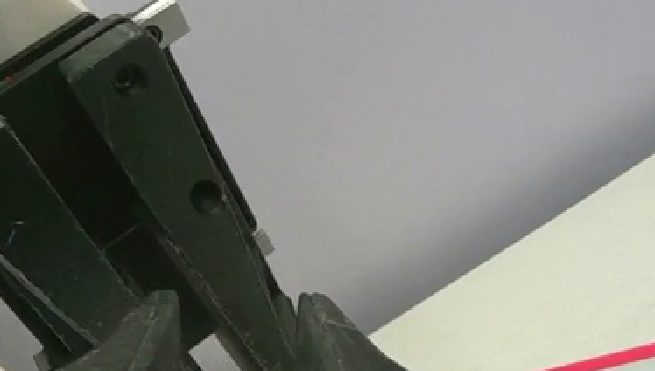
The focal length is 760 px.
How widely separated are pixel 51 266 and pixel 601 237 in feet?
2.186

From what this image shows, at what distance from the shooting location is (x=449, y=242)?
84.4 cm

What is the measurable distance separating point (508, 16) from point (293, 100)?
0.787 feet

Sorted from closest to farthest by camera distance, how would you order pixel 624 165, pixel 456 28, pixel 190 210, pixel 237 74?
pixel 190 210 → pixel 237 74 → pixel 456 28 → pixel 624 165

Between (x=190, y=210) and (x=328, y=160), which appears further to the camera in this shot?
(x=328, y=160)

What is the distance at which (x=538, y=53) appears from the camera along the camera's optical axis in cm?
82.1

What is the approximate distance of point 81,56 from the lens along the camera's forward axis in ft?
0.540

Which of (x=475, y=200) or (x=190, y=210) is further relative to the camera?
(x=475, y=200)

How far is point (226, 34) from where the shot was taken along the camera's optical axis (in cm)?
70.6

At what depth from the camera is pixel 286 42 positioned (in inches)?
28.63

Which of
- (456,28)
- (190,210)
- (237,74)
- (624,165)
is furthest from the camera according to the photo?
(624,165)

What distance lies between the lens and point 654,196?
768 millimetres

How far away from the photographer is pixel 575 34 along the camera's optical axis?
2.720 ft

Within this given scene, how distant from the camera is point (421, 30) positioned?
0.770 metres

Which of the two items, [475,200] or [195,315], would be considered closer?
[195,315]

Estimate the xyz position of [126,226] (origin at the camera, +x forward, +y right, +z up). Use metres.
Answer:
(0.179, -0.048, -0.010)

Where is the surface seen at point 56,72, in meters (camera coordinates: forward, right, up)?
(0.167, -0.061, 0.025)

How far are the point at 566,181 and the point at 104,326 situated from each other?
773 millimetres

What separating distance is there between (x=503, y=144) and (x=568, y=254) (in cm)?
14.8

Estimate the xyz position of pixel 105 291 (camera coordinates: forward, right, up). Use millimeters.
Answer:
(168, -50, -24)

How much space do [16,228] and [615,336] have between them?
55.6cm

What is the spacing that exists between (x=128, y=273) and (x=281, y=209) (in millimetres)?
590

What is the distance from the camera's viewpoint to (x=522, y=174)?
0.853 m
